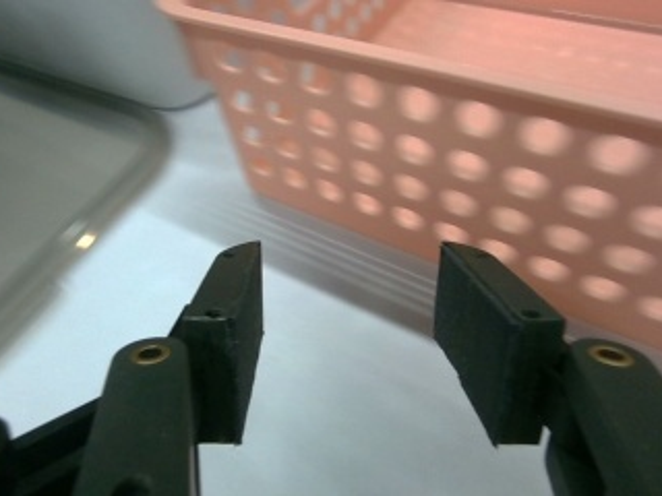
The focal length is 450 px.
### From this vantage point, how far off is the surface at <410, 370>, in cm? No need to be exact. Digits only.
15

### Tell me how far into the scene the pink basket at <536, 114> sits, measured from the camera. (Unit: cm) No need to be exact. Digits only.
10

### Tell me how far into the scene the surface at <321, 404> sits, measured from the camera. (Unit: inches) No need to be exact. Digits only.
6

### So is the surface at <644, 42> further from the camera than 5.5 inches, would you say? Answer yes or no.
yes

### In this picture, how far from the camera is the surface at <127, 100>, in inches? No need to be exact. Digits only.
9

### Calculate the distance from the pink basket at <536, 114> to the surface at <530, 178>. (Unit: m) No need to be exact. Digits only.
0.02

